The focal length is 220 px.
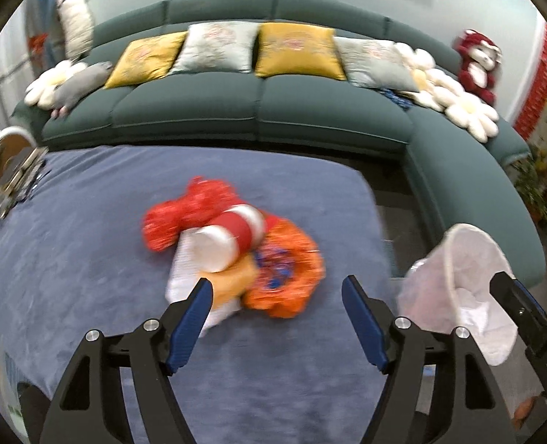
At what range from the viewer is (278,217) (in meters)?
0.352

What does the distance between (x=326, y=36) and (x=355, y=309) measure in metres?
1.330

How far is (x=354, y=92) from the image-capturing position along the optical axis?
84.3 centimetres

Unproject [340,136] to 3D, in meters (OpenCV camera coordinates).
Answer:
(0.277, -0.354, 0.851)

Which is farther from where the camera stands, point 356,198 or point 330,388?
point 356,198

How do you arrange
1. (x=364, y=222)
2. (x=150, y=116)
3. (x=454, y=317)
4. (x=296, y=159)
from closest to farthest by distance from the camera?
(x=454, y=317), (x=364, y=222), (x=296, y=159), (x=150, y=116)

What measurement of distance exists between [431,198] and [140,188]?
0.874 meters

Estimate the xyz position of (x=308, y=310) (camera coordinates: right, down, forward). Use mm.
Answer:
(47, 119, 281)

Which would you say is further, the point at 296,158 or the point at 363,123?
the point at 363,123

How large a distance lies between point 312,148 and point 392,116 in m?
0.458

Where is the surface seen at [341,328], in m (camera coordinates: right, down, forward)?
(0.090, 0.143, 0.267)

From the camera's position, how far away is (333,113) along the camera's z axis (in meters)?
0.793

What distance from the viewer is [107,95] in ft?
2.613

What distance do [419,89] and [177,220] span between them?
4.365ft

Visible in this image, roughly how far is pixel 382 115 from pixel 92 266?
3.500ft

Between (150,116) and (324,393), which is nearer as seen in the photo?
(324,393)

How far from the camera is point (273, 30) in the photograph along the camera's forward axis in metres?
0.869

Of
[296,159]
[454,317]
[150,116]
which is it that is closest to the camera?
[454,317]

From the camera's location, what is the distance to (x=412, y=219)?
0.975 metres

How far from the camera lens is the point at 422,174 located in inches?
28.11

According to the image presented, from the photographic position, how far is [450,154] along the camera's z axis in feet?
2.194

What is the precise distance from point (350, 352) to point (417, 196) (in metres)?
0.790

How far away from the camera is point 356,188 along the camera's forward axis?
0.430 meters
